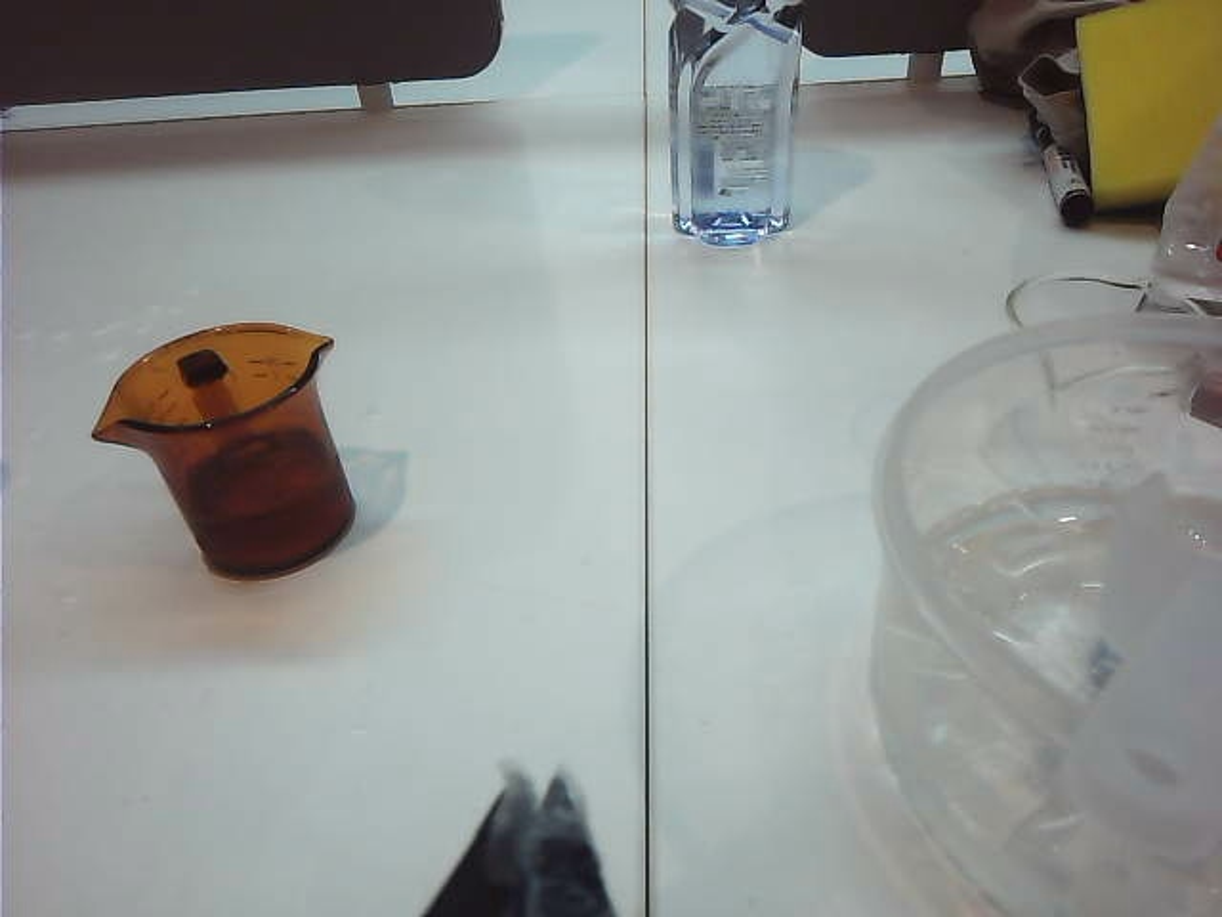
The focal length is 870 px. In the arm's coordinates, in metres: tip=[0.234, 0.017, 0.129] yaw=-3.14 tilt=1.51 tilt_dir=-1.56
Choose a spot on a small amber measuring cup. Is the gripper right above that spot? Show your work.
Small amber measuring cup: at (241, 459)
Going straight down, the gripper lands: below the image
Gap right in the image ≈ -0.109 m
Gap up in the image ≈ 0.147 m
Image right, in the arm's axes = (cos(yaw), sin(yaw)) = (cos(-3.14), sin(-3.14)) = (-1.000, -0.002)
Image up, in the arm's axes = (-sin(yaw), cos(yaw)) = (0.002, -1.000)
Move = gap right × image right + gap up × image up = -0.109 × (-1.000, -0.002) + 0.147 × (0.002, -1.000) = (0.109, -0.147) m
New position = tip + move = (0.234, 0.017) + (0.109, -0.147) = (0.343, -0.130) m
Length of the move = √(0.109² + (-0.147)²) = 0.183 m
Lined up (within 0.02 m)? 0.183 ≥ 0.02, so no
